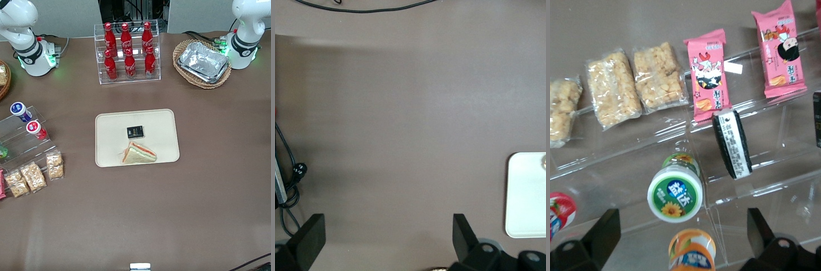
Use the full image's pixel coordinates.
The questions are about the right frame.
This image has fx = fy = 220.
How far forward until the jaws are level with the orange gum at pixel (692, 251), in centimetres? Use a full sentence.
Moving straight along its axis, the tool tip reaches the level of the orange gum at pixel (692, 251) after 3.9cm.
how far sideways is the orange gum at pixel (692, 251) from the tool tip
In centimetres, please. Use a full sentence.
Relative to the jaws, the side-to-side position of the orange gum at pixel (692, 251) is 0.3cm to the right.
In the gripper's own coordinates, how far up or down is the orange gum at pixel (692, 251) from its approach axis, in centimetres? Use a full sentence.
For the arm to point straight at the orange gum at pixel (692, 251), its up/down shift in the gripper's own frame is 6.0cm down.
